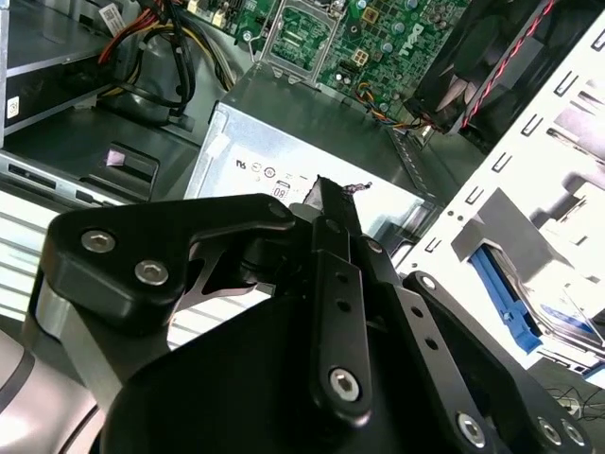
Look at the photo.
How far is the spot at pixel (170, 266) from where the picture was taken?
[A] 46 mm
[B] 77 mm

B

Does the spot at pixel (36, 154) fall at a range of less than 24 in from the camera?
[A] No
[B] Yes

B

